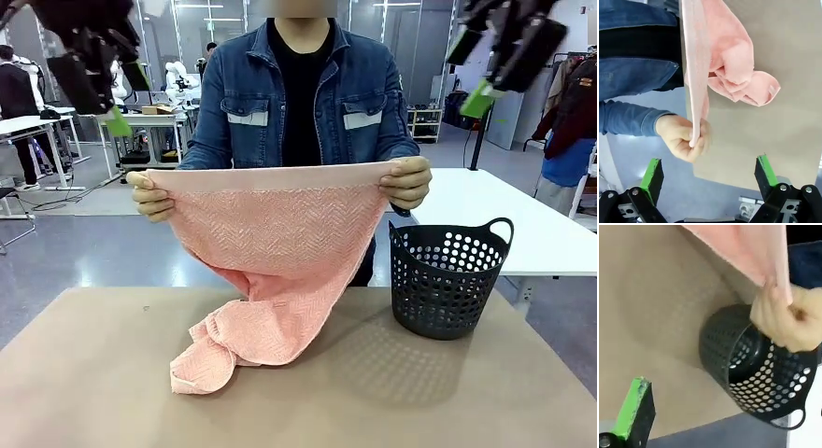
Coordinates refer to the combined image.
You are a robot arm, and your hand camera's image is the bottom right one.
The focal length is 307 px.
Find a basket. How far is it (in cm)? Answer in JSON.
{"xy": [747, 364], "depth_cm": 80.5}
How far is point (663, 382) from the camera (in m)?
0.702
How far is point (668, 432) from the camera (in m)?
0.726
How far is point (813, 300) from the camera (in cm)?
35.9
